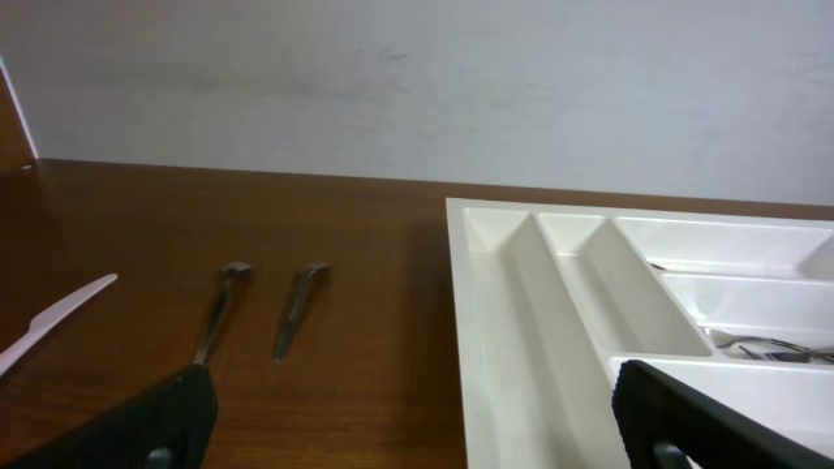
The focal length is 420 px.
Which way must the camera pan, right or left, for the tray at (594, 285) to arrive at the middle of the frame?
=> right
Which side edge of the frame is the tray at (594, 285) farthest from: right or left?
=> left
